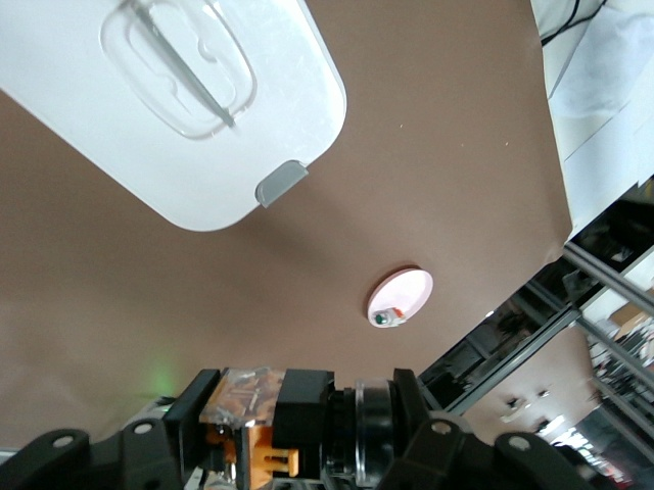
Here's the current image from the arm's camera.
closer one (the switch at (306, 403), pixel (338, 92)): switch at (306, 403)
camera range to pixel (289, 46) (mm): 364
camera range to pixel (206, 150) (mm): 386
pixel (546, 388) z distance from camera (mm): 2143
farthest of pixel (585, 49) and pixel (92, 305): pixel (585, 49)
depth of pixel (213, 25) (mm): 327
real distance the switch at (306, 403) to pixel (289, 46) (mm): 336
